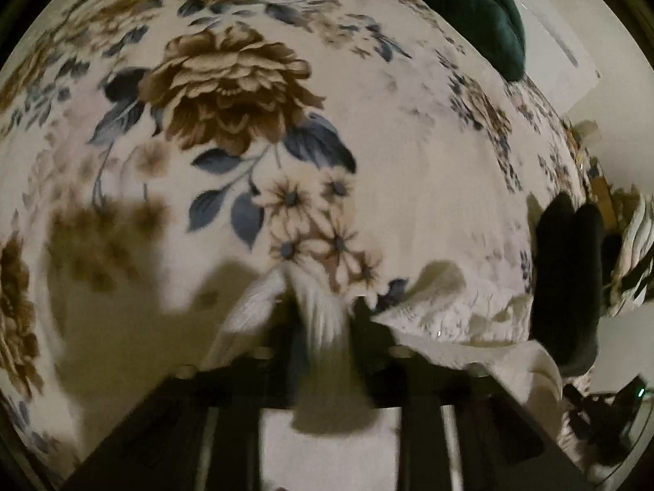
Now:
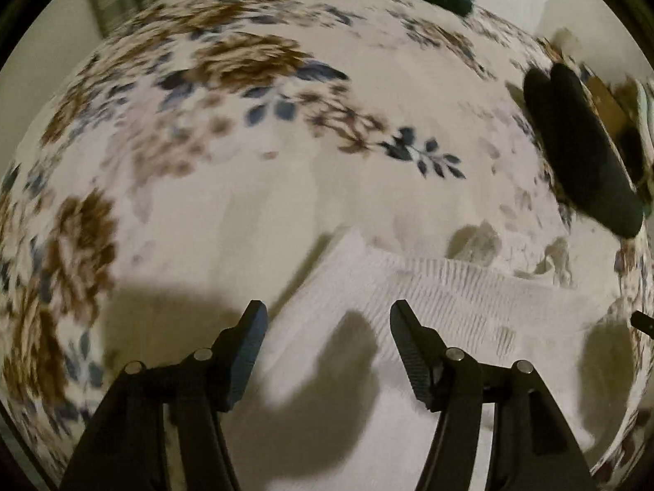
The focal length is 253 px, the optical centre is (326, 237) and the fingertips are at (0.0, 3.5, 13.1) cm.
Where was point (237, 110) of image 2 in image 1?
[181, 193]
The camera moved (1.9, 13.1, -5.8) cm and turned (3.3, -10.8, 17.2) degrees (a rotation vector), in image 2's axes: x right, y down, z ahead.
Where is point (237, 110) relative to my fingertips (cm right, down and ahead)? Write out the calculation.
Same point in image 1: (181, 193)
Lens distortion: too large to triangulate
Depth ≈ 22.0 cm
Right of the camera ≈ -8.9 cm
Down from the camera ≈ -12.7 cm
From the fingertips = (right, down, depth) - fingertips = (-8.9, -12.7, 22.0) - (0.0, 3.5, 13.1) = (-8.9, -16.2, 8.9) cm
Would the fingertips close on that exact spot? no
